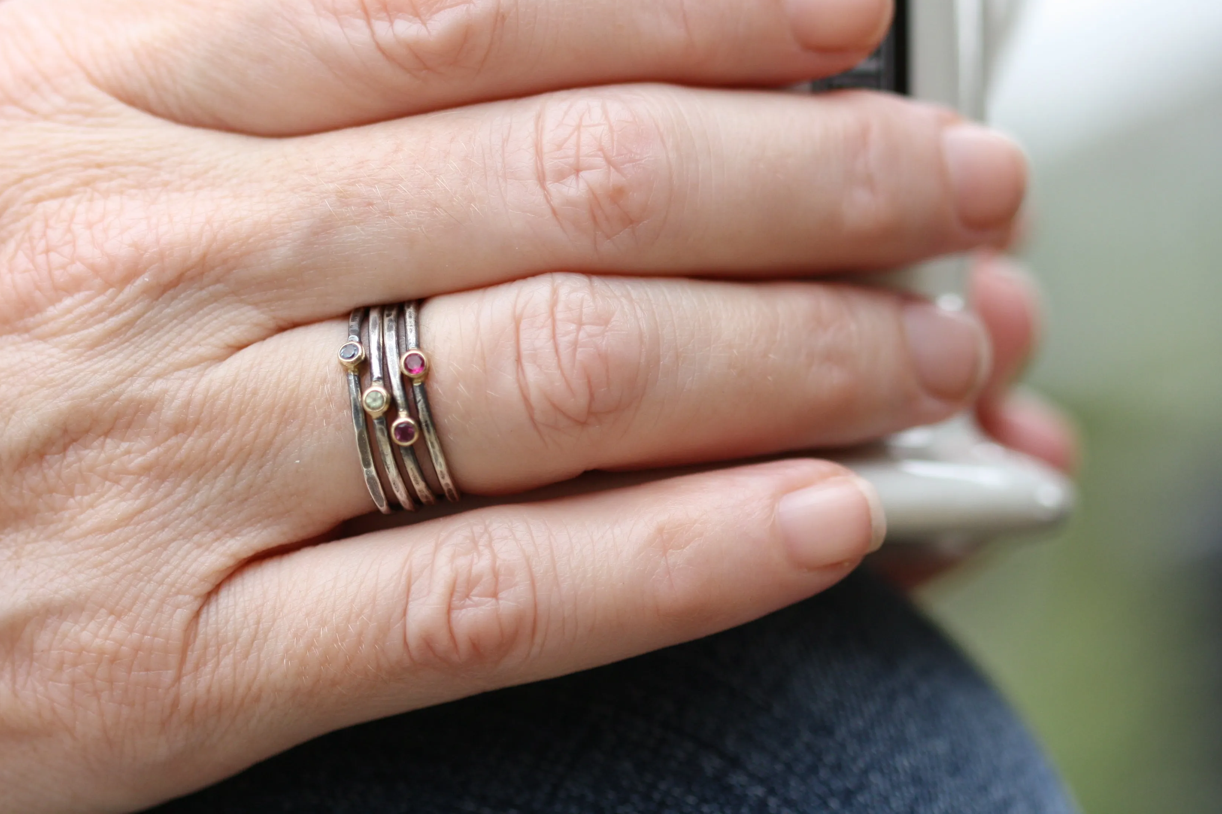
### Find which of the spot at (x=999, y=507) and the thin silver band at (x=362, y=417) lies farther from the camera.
spot at (x=999, y=507)

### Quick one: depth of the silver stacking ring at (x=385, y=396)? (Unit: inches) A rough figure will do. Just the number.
5

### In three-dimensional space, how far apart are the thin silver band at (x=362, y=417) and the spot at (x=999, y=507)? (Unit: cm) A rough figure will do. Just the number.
7

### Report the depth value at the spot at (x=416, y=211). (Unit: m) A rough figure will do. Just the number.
0.12

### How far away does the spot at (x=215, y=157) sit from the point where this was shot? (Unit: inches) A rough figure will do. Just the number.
5

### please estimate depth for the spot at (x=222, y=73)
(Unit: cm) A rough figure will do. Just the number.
13

